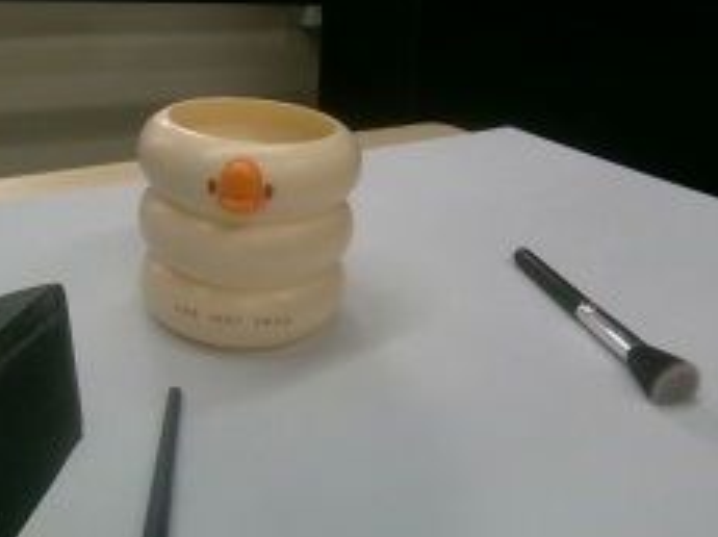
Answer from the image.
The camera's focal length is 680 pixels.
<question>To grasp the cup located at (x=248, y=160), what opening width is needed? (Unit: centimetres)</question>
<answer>9.6 cm</answer>
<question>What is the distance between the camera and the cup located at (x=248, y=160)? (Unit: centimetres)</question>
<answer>27.3 cm</answer>
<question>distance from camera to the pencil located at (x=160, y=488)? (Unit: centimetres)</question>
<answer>23.3 cm</answer>
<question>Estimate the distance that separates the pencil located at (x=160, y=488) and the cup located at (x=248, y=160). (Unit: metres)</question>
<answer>0.128 m</answer>
